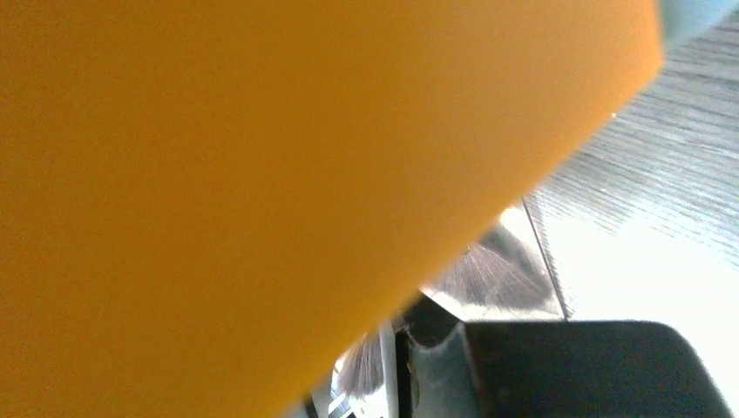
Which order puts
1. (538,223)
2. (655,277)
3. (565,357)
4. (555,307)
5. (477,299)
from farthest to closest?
(477,299)
(555,307)
(538,223)
(655,277)
(565,357)

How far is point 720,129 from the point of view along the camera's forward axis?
0.087 metres

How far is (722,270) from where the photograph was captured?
105mm

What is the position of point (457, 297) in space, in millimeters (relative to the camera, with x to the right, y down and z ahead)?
(51, 46, 208)

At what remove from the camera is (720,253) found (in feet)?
0.338

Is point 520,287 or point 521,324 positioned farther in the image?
point 520,287

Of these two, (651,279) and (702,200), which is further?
(651,279)

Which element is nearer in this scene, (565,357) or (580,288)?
(565,357)

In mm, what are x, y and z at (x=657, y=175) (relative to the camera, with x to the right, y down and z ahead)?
(82, -11, 104)

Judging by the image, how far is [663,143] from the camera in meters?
0.098

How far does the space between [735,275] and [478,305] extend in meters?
0.116

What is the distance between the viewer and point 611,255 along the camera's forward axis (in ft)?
0.430

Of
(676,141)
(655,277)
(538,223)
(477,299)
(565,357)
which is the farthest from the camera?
(477,299)

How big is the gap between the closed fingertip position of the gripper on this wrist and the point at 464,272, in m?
0.072

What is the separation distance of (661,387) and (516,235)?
0.457 ft

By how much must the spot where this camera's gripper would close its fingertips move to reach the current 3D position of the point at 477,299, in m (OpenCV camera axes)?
(0.063, 0.028, 0.051)

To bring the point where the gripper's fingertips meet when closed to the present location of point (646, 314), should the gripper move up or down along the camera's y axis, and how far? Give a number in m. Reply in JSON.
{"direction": "down", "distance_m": 0.018}

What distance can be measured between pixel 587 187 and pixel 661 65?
44mm

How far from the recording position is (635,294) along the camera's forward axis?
0.132 metres

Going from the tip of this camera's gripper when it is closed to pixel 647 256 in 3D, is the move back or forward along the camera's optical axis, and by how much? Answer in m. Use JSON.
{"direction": "back", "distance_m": 0.029}

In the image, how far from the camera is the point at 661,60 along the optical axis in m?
0.088

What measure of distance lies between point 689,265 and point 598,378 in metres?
0.112

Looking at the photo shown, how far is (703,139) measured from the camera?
3.58 inches

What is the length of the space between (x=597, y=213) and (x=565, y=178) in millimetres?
16

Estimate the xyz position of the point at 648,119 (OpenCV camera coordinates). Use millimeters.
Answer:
(74, -25, 98)

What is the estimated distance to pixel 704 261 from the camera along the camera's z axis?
0.352 feet

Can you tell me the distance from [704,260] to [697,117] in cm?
4.5
